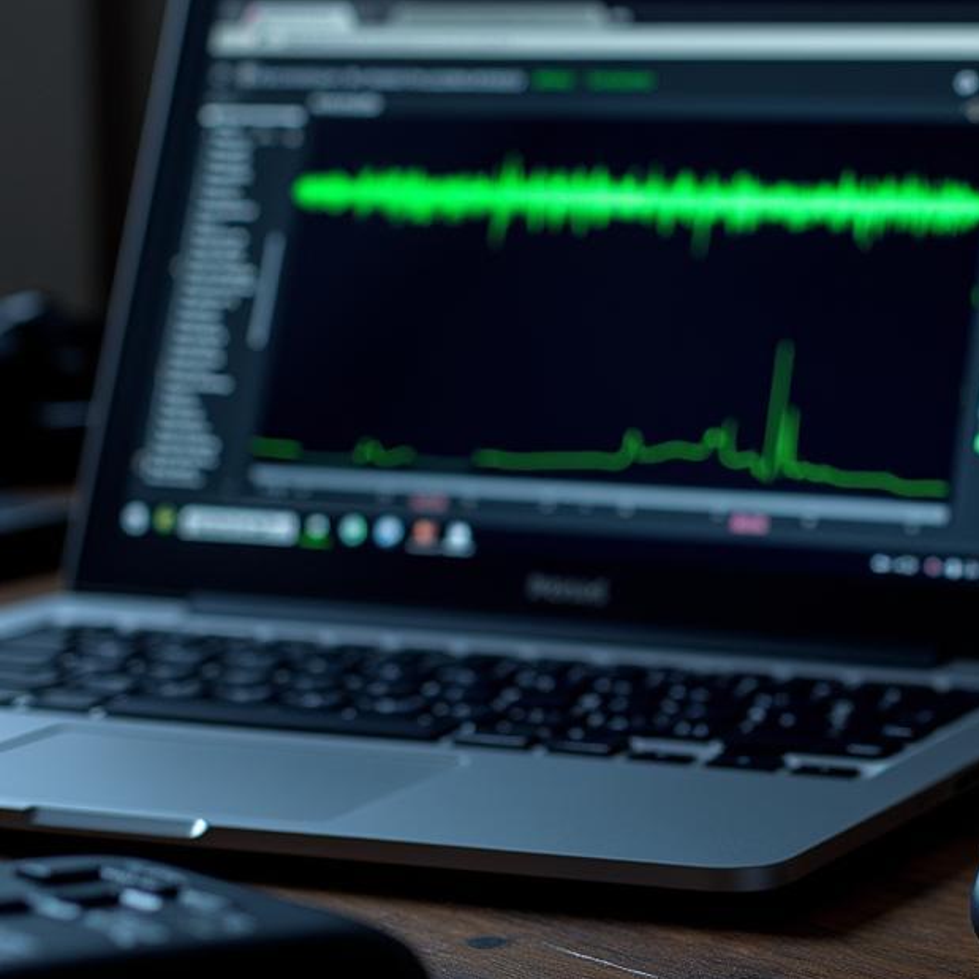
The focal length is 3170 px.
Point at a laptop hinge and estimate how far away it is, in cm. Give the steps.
Position in the image: (568, 633)
Edges: (187, 600), (944, 658)
Apparent size = √((944 − 187)² + (658 − 600)²) = 759 px
True size ≈ 21.9 cm
Depth = focal length × true size ÷ apparent size = 3170 × 21.9 ÷ 759 = 91.5 cm
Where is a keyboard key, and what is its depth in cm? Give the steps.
Position in the image: (272, 717)
Edges: (108, 704), (448, 729)
Apparent size = √((448 − 108)² + (729 − 704)²) = 341 px
True size ≈ 8.7 cm
Depth = focal length × true size ÷ apparent size = 3170 × 8.7 ÷ 341 = 80.9 cm
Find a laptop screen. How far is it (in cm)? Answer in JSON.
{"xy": [638, 298], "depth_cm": 93.6}
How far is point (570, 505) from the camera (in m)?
0.929
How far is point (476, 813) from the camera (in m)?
0.736
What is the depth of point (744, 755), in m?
0.779
